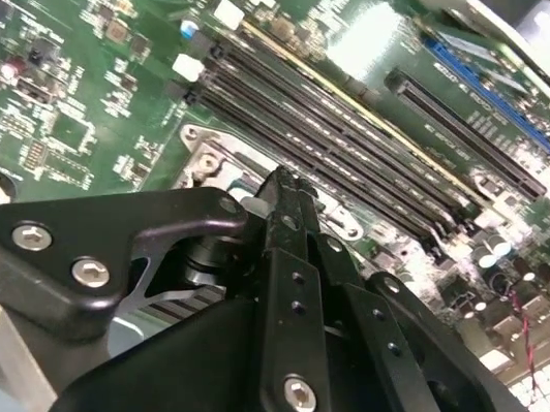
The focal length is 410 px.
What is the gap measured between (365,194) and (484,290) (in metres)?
0.10

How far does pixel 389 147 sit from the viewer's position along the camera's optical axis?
7.25 inches

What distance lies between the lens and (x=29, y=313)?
0.213 ft

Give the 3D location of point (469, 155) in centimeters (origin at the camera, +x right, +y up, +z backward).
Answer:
(8.5, 2.2, -18.3)

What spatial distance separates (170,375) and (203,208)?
4.8 cm

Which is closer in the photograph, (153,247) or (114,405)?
(114,405)

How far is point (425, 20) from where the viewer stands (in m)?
0.14

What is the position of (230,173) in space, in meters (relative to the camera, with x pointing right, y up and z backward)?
(-0.020, 0.014, -0.183)

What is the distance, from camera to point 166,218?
9.2cm

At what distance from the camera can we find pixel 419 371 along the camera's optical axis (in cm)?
8.1

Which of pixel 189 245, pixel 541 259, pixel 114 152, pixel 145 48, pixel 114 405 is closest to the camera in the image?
pixel 114 405

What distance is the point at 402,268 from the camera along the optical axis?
0.22 m

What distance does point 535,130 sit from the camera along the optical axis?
17.4 centimetres

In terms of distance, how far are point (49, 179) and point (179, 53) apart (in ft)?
0.29

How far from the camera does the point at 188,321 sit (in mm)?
75

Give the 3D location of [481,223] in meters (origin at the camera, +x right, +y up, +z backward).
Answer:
(0.095, -0.008, -0.193)

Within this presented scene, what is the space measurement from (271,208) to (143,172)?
0.280 ft

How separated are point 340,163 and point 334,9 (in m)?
0.06

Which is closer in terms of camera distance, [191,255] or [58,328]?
[58,328]

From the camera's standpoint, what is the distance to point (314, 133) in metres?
0.18

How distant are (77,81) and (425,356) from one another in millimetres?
162

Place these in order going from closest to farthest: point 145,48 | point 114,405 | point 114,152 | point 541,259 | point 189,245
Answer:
1. point 114,405
2. point 189,245
3. point 145,48
4. point 114,152
5. point 541,259

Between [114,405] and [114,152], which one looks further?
[114,152]
